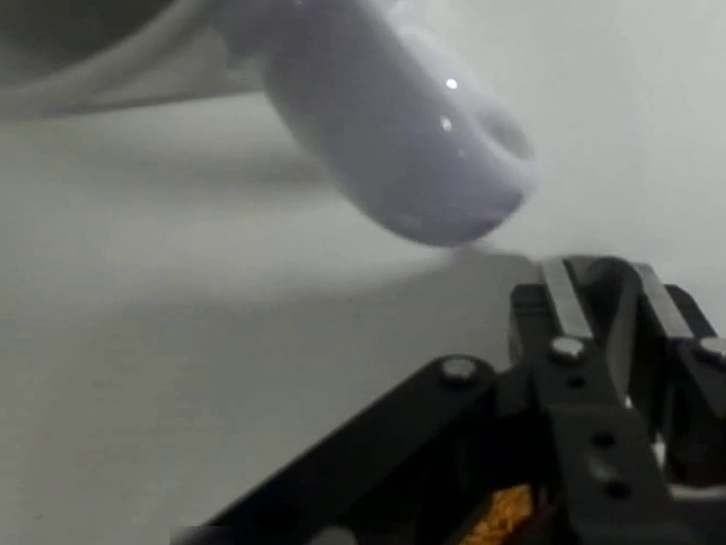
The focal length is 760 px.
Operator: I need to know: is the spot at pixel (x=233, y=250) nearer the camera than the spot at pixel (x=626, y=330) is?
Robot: no
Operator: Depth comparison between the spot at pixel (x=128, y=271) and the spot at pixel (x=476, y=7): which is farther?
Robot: the spot at pixel (x=128, y=271)
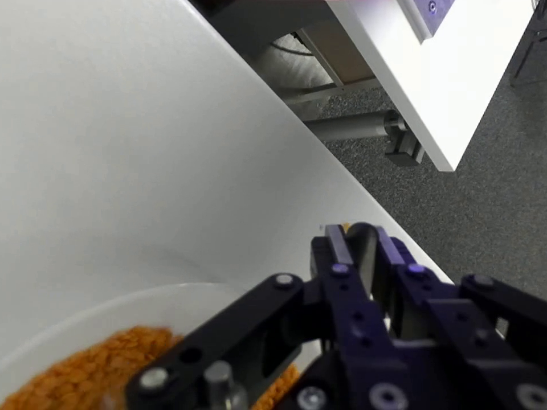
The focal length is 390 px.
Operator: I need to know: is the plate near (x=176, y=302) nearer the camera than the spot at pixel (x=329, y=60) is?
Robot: yes
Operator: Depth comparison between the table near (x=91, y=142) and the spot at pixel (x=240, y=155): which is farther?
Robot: the spot at pixel (x=240, y=155)
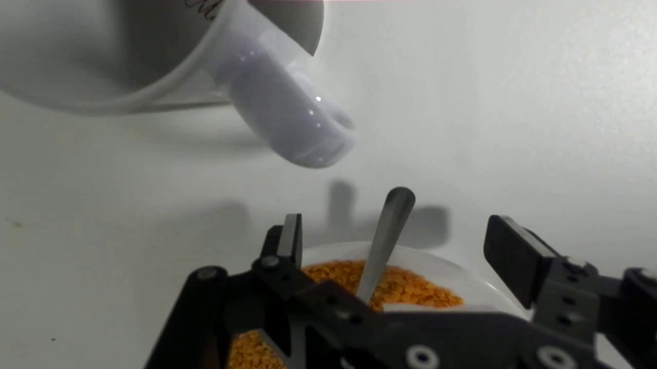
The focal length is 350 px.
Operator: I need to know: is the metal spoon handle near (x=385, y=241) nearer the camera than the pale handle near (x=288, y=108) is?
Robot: no
